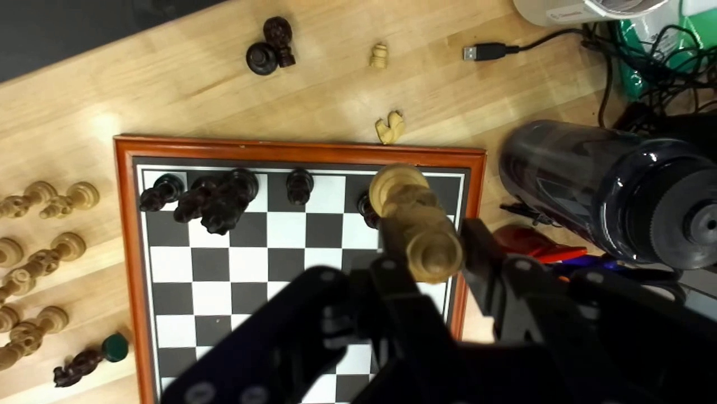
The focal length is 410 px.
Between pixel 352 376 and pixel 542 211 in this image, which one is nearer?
pixel 542 211

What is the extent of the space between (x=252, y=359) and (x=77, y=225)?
1.435ft

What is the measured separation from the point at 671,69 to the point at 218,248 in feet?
1.609

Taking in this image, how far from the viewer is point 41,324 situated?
0.438 metres

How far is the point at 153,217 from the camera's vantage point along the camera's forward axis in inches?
16.27

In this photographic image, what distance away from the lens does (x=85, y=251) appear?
0.436 metres

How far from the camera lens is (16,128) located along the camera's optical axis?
15.76 inches

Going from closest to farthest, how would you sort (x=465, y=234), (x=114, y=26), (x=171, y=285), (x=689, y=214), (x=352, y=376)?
(x=465, y=234), (x=689, y=214), (x=114, y=26), (x=171, y=285), (x=352, y=376)

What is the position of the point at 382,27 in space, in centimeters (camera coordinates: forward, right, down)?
(40.7, 2.3, -17.2)

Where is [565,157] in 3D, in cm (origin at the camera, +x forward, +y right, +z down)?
(34.4, 17.3, -3.7)

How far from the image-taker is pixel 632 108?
44.7 cm

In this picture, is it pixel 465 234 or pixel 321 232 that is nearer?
pixel 465 234

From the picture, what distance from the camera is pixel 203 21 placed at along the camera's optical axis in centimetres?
39.2

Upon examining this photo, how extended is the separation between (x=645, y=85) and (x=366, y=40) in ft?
0.943

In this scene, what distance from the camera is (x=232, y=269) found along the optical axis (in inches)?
17.09

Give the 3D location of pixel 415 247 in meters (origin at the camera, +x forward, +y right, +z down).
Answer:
(0.153, 0.021, 0.017)

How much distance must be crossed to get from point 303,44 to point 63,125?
249 millimetres

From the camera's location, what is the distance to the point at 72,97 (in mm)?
398

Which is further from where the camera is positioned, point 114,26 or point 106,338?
point 106,338

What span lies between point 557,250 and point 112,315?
1.545ft

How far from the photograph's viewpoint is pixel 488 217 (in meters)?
0.468

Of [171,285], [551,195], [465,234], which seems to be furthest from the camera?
[171,285]

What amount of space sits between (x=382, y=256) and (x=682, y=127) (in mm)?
442
